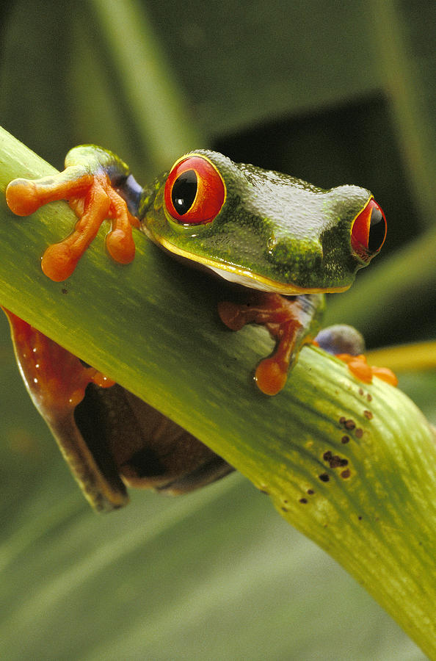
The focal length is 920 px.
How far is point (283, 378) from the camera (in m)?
0.080
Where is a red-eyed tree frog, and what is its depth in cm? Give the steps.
Location: (212, 239)
Endpoints: (56, 436), (297, 181)
Size in the image = √((297 − 56)² + (436 − 181)²) = 351 px
Real size ≈ 3.1 cm
Distance from the camera = focal length × real size ÷ size in the image = 920 × 3.1 ÷ 351 = 8.1 cm
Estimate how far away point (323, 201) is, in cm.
8.2
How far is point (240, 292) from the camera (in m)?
0.083
